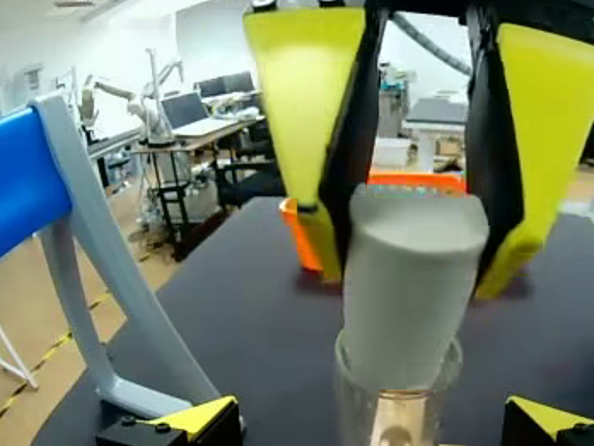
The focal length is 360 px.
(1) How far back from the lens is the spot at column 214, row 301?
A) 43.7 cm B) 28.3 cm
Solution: A
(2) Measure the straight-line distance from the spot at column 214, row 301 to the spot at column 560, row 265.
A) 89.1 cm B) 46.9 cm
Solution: B
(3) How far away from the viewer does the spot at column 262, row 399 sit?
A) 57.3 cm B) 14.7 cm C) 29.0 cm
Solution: C
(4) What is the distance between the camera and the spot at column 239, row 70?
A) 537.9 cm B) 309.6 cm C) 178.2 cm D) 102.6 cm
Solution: A
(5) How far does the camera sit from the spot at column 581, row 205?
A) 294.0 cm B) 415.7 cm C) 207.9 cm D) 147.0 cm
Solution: C
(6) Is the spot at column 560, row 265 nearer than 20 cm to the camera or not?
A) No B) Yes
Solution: A
